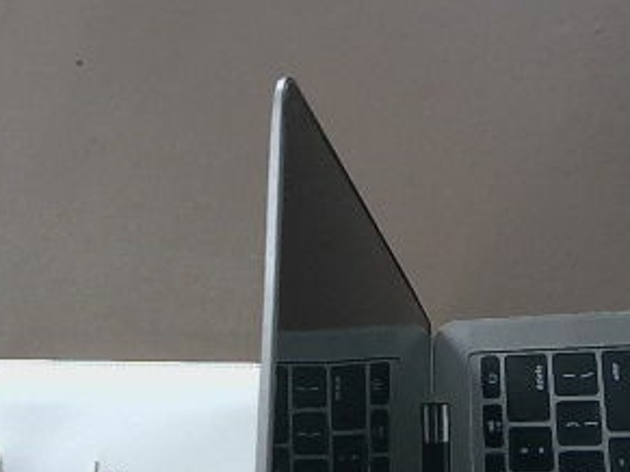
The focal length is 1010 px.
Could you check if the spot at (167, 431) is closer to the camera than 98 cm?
yes
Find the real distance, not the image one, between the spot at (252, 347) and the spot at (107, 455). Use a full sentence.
The spot at (252, 347) and the spot at (107, 455) sit about 7.4 cm from each other.
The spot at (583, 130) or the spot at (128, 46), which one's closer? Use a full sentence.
Between the spot at (128, 46) and the spot at (583, 130), the one closer to the camera is the spot at (583, 130).
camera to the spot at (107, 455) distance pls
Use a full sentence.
The range from the camera to the spot at (107, 455) is 41.2 cm.
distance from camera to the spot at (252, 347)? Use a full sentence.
Measured from the camera, the spot at (252, 347) is 43.0 cm away.
